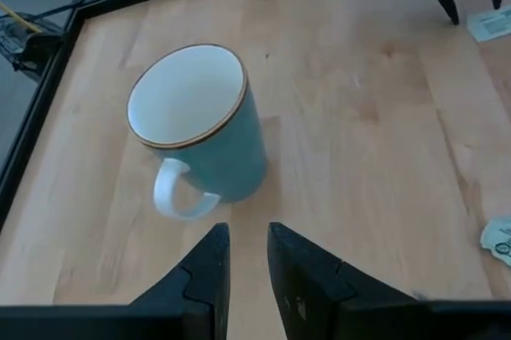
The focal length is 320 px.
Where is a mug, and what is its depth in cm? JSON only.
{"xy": [191, 113], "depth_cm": 21.8}
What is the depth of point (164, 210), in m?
0.225
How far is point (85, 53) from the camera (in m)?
0.528
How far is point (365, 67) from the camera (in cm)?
33.1
